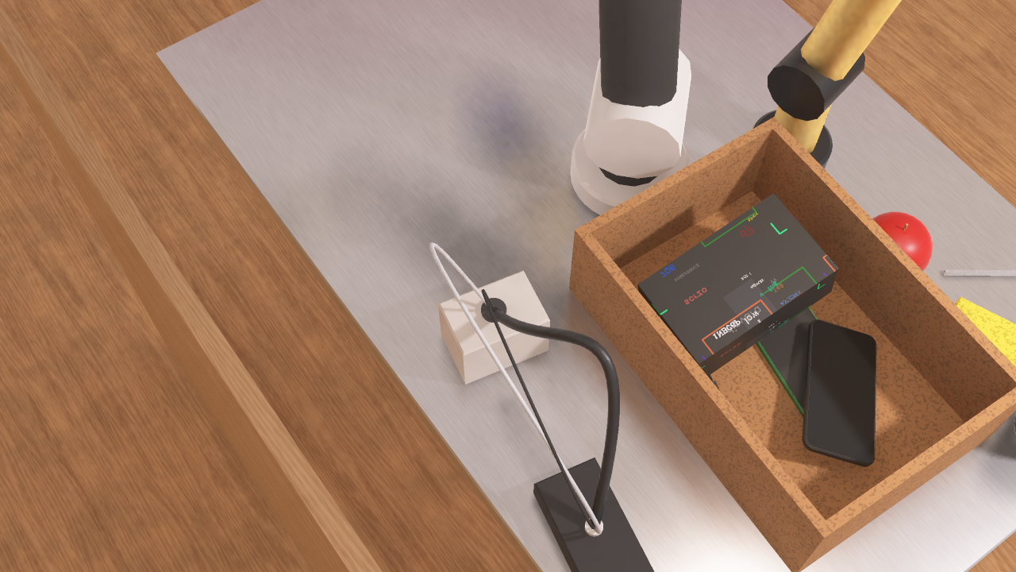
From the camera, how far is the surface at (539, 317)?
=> Around 1.17 m.
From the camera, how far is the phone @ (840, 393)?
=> Around 1.17 m.
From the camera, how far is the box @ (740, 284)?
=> Around 1.15 m.
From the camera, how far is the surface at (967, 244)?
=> Around 1.30 m.
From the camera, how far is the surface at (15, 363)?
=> Around 1.91 m.
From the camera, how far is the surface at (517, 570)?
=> Around 1.74 m.
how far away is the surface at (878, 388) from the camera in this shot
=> Around 1.20 m.
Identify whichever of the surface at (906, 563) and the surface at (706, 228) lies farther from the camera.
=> The surface at (706, 228).
